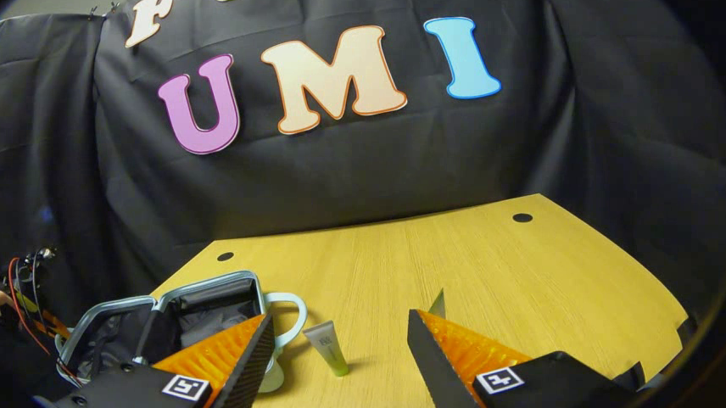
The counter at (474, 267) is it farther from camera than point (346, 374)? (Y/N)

Y

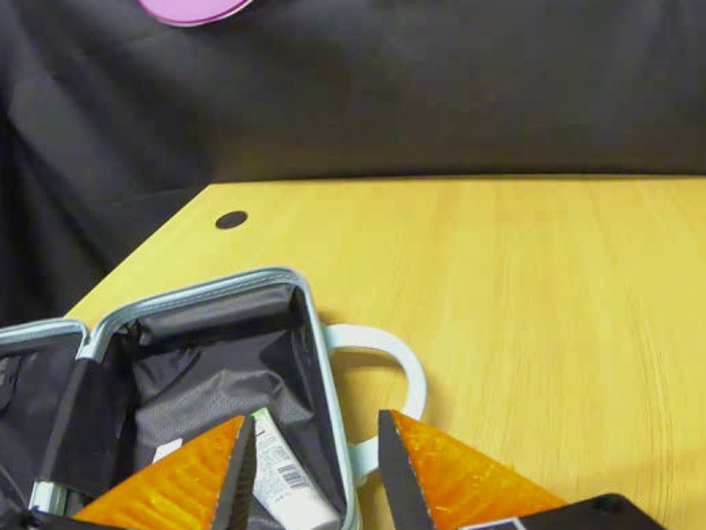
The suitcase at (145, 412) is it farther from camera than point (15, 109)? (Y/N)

N

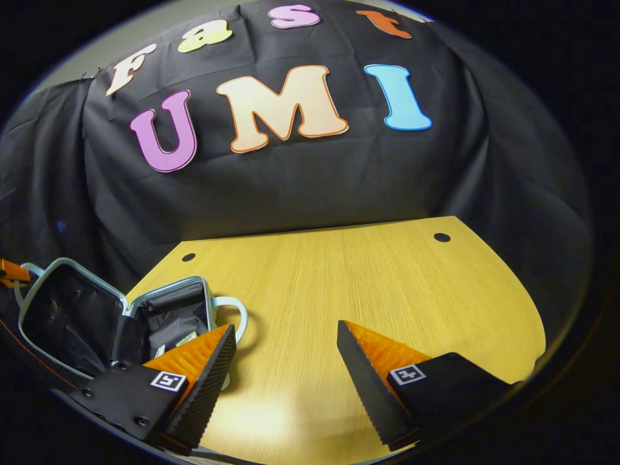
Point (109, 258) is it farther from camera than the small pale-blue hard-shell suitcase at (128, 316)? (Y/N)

Y

